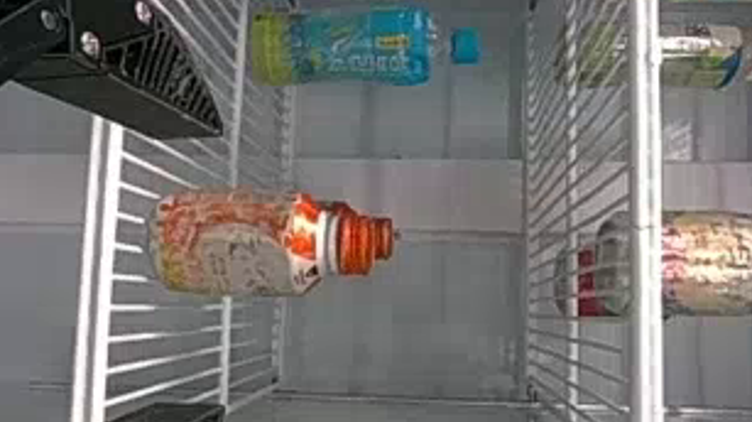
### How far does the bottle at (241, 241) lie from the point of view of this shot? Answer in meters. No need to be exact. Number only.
0.31

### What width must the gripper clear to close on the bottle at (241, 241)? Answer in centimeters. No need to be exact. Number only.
6

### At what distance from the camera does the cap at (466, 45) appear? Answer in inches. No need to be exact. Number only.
19

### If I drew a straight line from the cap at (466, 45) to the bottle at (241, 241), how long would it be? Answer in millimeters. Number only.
290

